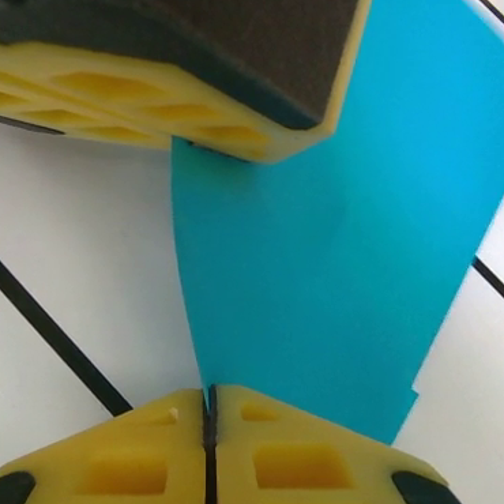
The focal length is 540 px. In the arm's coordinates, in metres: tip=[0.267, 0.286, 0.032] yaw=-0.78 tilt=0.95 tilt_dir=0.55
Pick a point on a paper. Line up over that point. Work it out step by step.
Paper: at (364, 282)
Going straight down, the gripper lands at: (177, 429)
Gap right in the image ≈ 0.048 m
Gap up in the image ≈ 0.035 m
Image right, in the arm's axes = (cos(yaw), sin(yaw)) = (cos(-0.78), sin(-0.78)) = (0.711, -0.703)
Image up, in the arm's axes = (-sin(yaw), cos(yaw)) = (0.703, 0.711)
Move = gap right × image right + gap up × image up = 0.048 × (0.711, -0.703) + 0.035 × (0.703, 0.711) = (0.059, -0.009) m
Goal = tip + move = (0.267, 0.286) + (0.059, -0.009) = (0.326, 0.277) m
Distance to move = √(0.059² + (-0.009)²) = 0.060 m
Lined up before the move (within 0.02 m)? 0.060 ≥ 0.02, so no
